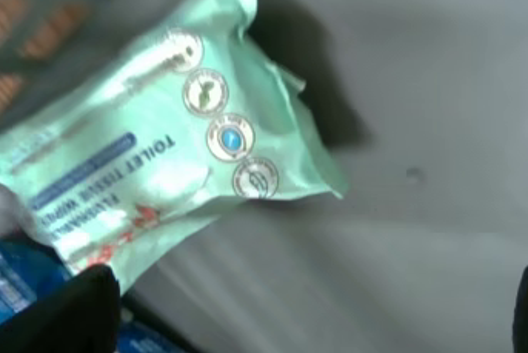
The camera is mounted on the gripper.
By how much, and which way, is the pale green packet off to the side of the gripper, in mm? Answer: 38 to the left
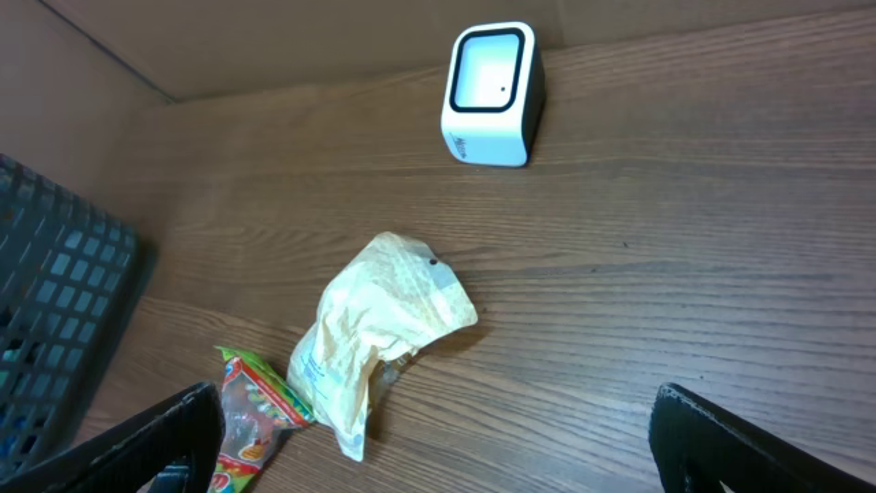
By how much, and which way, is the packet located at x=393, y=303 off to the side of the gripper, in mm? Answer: 38 to the left
